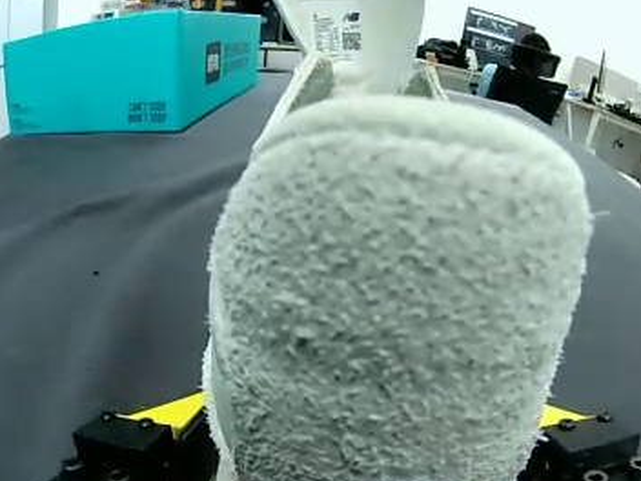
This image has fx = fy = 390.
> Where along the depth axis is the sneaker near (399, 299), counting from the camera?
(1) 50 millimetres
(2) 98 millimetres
(1) 50 millimetres
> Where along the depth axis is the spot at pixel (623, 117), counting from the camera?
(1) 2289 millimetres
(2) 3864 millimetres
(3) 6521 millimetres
(1) 2289 millimetres
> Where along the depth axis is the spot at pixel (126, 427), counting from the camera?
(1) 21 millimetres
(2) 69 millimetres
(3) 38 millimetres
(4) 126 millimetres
(2) 69 millimetres
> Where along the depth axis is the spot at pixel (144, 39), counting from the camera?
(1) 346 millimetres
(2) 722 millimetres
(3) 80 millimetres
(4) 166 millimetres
(1) 346 millimetres
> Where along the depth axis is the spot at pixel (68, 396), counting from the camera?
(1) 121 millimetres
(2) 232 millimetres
(1) 121 millimetres
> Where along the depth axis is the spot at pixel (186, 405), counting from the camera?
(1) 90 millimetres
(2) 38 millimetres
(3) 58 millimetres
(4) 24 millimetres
(1) 90 millimetres
